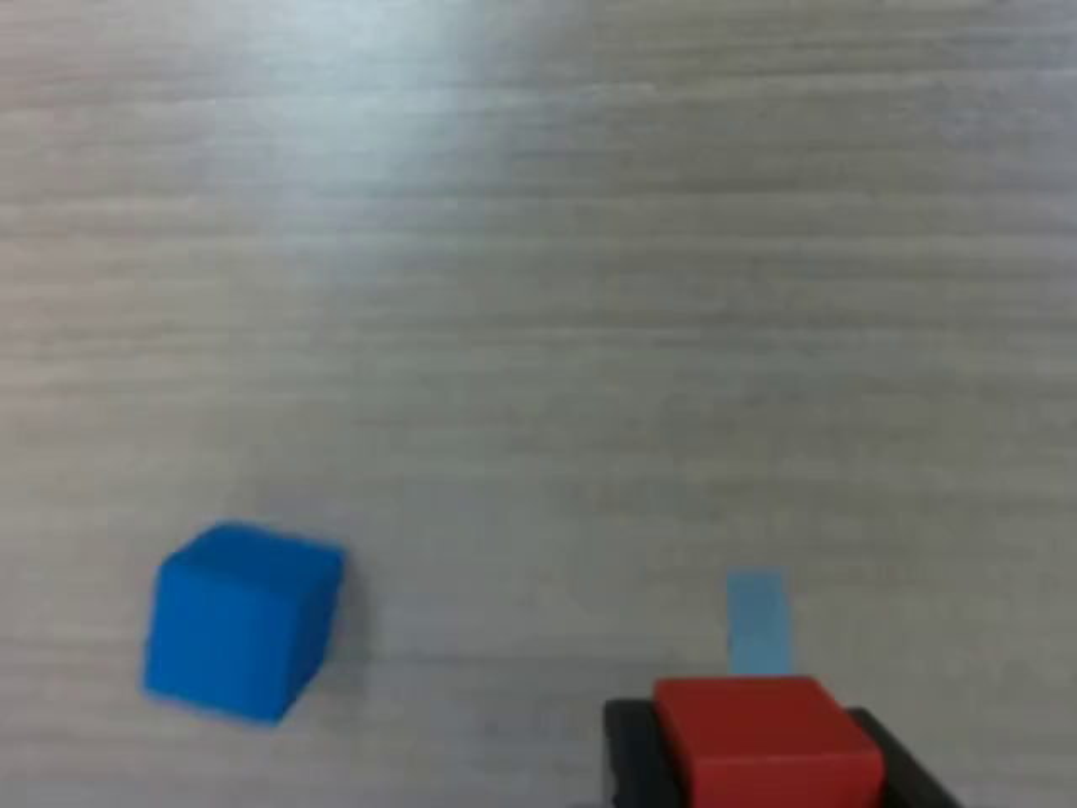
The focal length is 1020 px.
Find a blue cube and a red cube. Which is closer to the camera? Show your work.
Blue cube: at (244, 606), depth ≈ 17.4 cm
Red cube: at (758, 741), depth ≈ 13.4 cm
Depths: 13.4 < 17.4
Closer to the camera: red cube
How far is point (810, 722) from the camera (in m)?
0.139
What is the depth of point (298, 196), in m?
0.185
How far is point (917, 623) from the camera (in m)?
0.187
